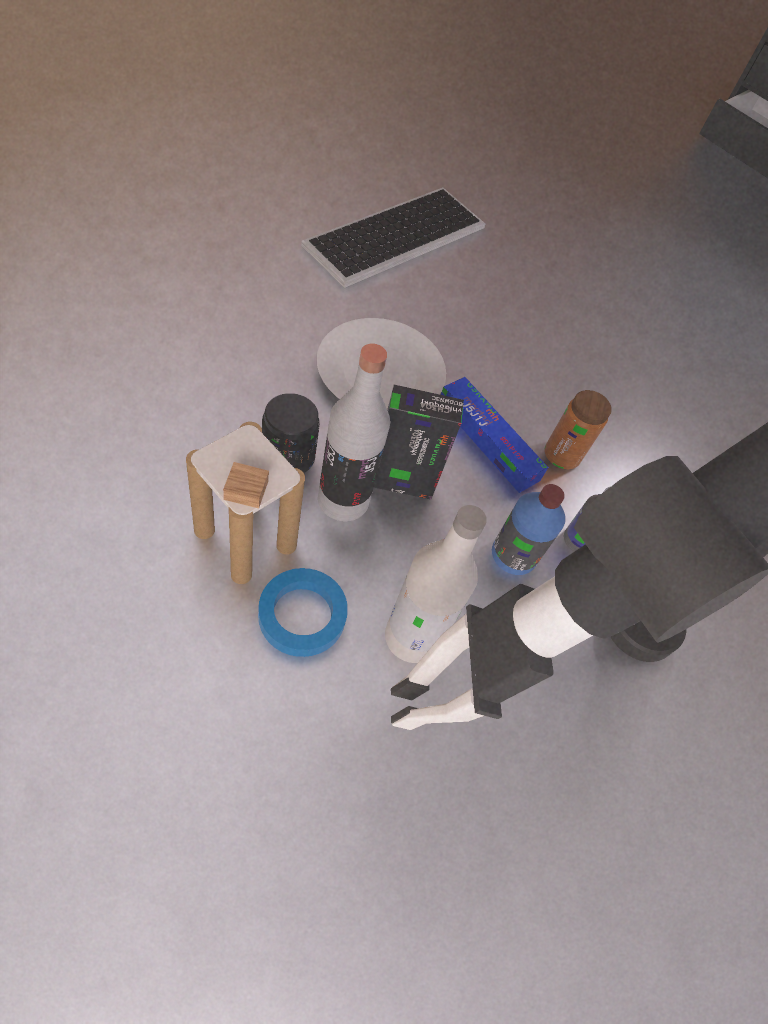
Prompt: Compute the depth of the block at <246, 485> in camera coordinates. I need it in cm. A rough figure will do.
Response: roughly 83 cm

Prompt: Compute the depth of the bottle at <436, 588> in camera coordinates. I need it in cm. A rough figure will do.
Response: roughly 79 cm

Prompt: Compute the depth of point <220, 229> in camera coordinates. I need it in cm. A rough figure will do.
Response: roughly 134 cm

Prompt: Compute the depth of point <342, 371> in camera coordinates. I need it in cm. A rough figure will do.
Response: roughly 119 cm

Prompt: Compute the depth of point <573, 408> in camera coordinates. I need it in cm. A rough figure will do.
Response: roughly 107 cm

